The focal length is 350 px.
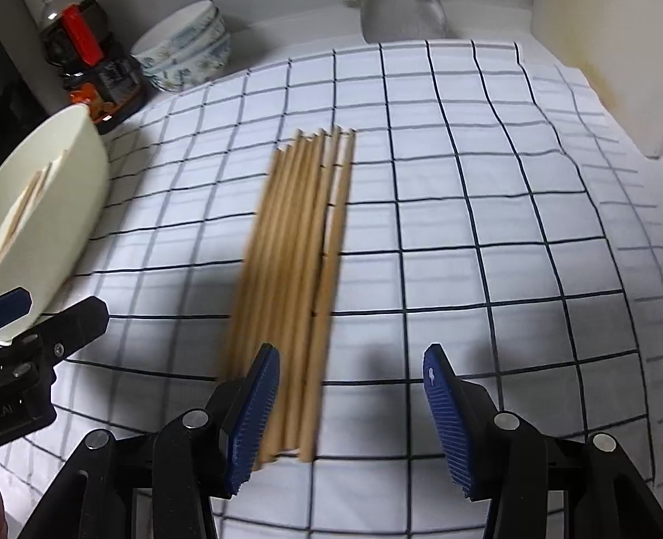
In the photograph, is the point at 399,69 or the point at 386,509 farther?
the point at 399,69

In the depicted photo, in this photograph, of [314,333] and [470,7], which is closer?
[314,333]

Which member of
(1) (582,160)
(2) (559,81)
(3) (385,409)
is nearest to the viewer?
(3) (385,409)

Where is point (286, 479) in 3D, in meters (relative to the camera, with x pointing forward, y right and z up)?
(0.149, -0.024, -0.105)

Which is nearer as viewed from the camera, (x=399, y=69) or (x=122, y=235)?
(x=122, y=235)

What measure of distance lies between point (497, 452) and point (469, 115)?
10.67 inches

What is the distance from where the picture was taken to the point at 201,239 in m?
0.241

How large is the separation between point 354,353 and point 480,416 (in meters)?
0.105

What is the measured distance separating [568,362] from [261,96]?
1.121 feet

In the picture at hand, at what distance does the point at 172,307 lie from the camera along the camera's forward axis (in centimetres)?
21.6

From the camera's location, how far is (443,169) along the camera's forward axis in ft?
0.755

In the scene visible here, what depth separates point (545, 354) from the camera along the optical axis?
15.5cm

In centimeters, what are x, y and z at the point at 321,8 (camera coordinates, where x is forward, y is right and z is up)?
(36.1, -1.8, 34.5)

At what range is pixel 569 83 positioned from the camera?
0.249 m

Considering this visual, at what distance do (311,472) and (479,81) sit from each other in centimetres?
34.0

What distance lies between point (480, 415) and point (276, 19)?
0.491 meters

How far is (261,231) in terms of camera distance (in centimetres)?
23.0

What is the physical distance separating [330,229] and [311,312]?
5.8cm

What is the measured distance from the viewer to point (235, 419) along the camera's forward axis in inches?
3.12

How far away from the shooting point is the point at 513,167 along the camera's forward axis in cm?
21.8

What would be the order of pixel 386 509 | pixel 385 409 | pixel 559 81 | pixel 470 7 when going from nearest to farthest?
1. pixel 386 509
2. pixel 385 409
3. pixel 559 81
4. pixel 470 7

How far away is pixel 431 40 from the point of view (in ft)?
0.993

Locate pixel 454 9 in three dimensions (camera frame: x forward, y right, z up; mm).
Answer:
(342, 158, 349)
